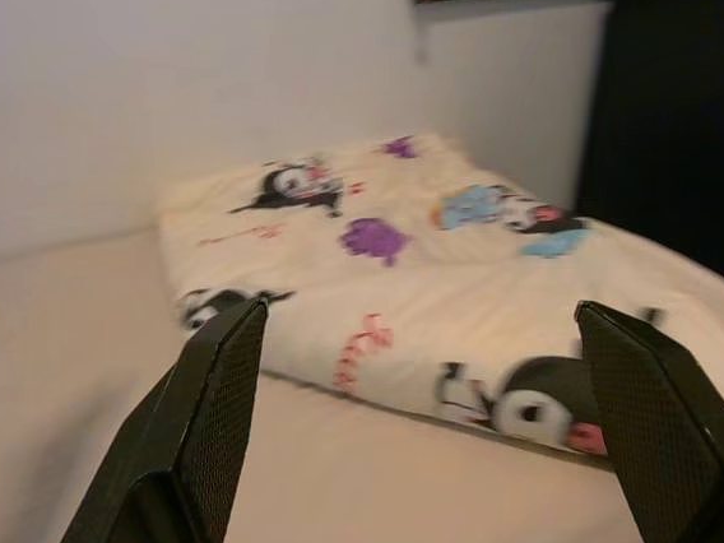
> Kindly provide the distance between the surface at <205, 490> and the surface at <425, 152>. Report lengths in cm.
101.3 centimetres
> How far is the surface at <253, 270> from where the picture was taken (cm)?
74.7 centimetres
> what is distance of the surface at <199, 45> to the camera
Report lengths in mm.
875 millimetres
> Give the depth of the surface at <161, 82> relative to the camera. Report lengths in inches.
34.7 inches
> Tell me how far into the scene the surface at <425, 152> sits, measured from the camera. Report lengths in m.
1.039 metres
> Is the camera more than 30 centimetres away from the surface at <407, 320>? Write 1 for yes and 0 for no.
1
